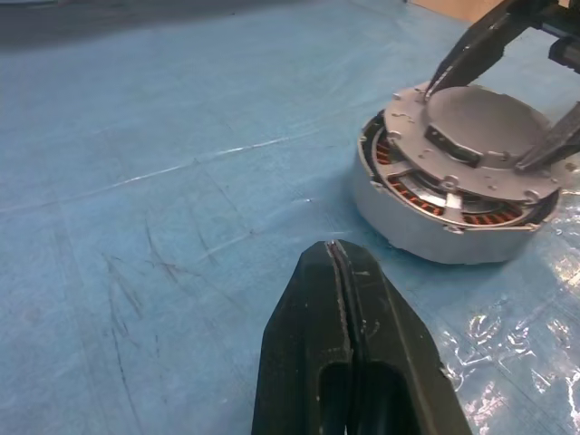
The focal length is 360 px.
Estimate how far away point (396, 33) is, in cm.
41.5
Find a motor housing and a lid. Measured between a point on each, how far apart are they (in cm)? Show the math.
Motor housing: at (426, 231), depth ~ 15.4 cm
Lid: at (471, 135), depth ~ 16.7 cm
Offset in the image plane ~ 5.3 cm
Depth offset = 16.7 - 15.4 = 1.3 cm
Straight-line distance = sqrt(offset in the image plane**2 + depth offset**2) = sqrt(5.3**2 + 1.3**2) = 5.5 cm
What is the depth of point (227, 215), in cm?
18.9
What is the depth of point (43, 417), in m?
0.121
